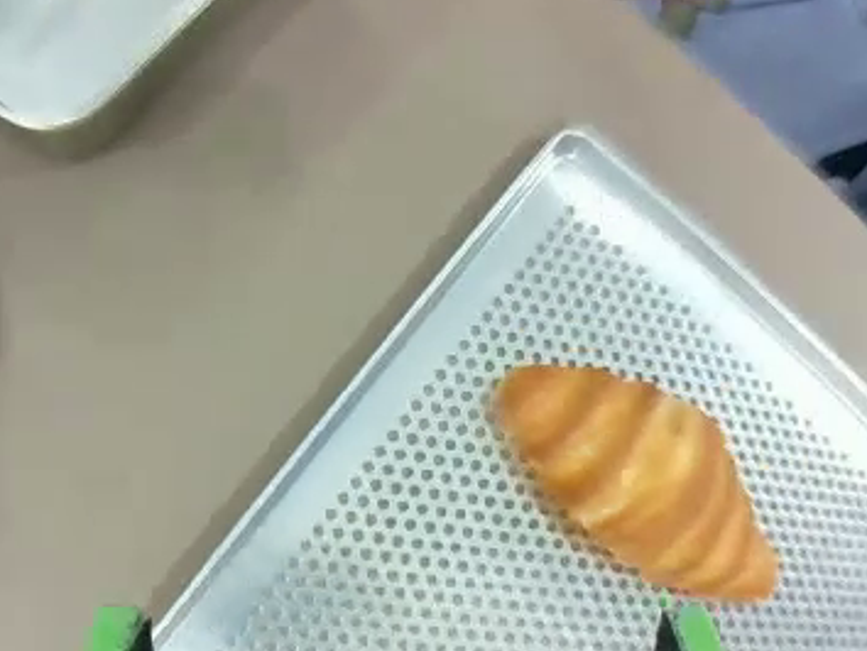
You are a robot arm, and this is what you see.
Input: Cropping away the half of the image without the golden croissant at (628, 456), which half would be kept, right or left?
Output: right
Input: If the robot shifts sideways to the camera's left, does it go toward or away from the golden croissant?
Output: away from
